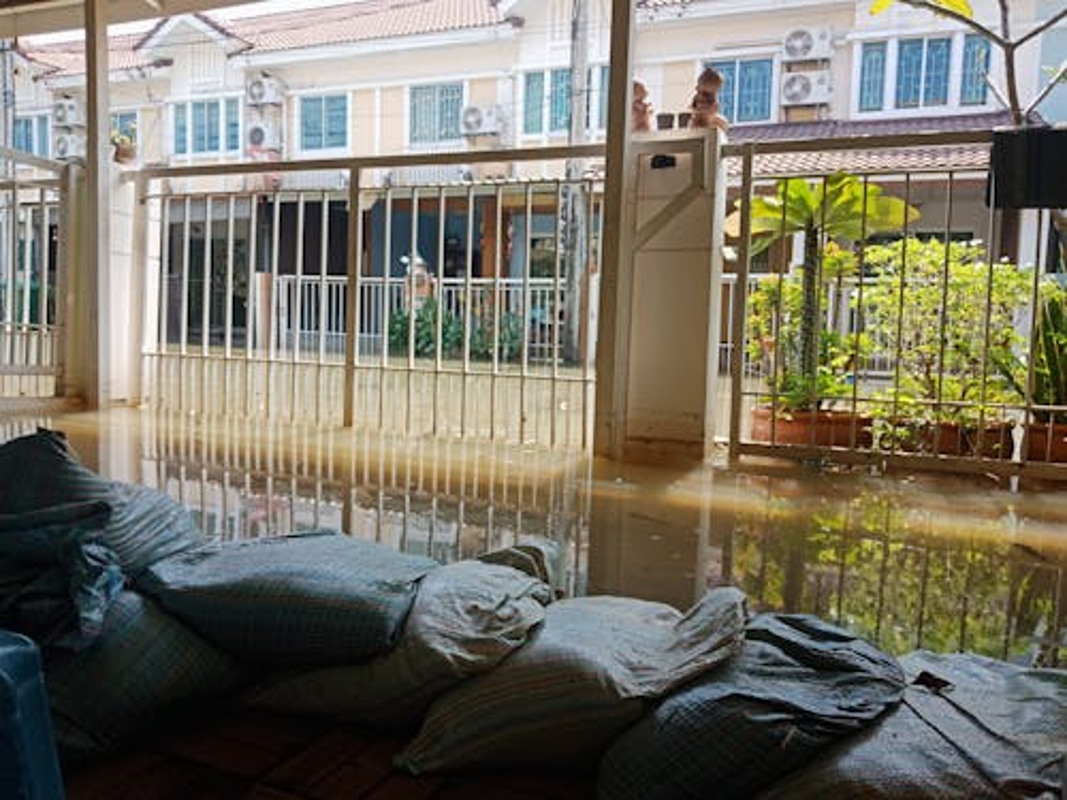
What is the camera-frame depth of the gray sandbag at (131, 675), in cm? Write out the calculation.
Edge pixels: (59, 749), (231, 659)
Real size across the line of sight ≈ 28.0 cm
Size in pixels = √((231 - 59)² + (749 - 659)²) = 194 px
Focal length ≈ 880 px
Depth = focal length · real size / size in pixels = 880 · 28.0 / 194 = 127.0 cm
